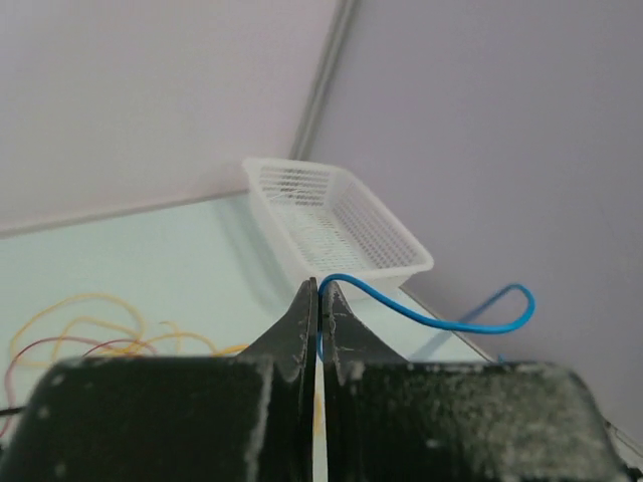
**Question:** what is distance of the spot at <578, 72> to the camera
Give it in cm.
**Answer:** 57cm

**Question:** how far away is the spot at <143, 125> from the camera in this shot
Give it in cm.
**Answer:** 63cm

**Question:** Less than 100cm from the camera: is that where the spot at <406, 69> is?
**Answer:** Yep

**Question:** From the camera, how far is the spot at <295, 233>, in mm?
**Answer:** 788mm

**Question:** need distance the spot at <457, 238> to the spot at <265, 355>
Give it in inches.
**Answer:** 29in

